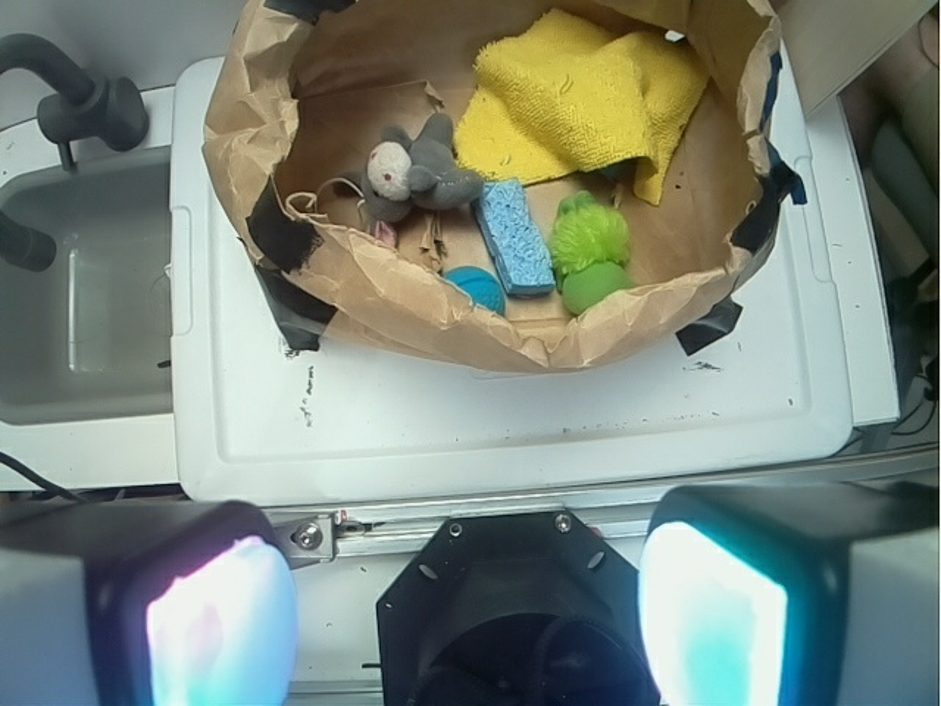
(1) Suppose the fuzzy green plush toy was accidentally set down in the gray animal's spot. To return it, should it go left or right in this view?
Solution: right
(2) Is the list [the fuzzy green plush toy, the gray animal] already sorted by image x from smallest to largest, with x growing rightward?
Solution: no
